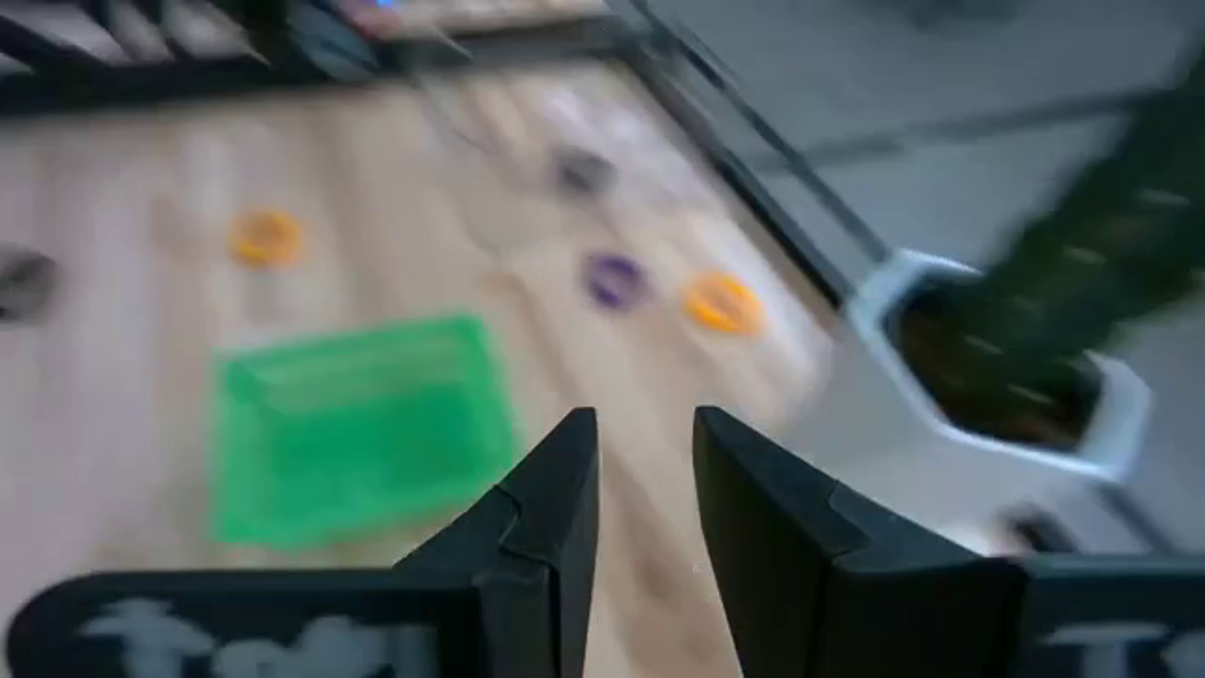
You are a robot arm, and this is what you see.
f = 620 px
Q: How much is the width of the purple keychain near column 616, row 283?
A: 1.9 inches
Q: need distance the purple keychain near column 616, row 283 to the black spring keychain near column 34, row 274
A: 16.5 inches
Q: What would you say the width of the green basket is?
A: 6.0 inches
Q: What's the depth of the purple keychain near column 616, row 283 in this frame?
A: 19.5 inches
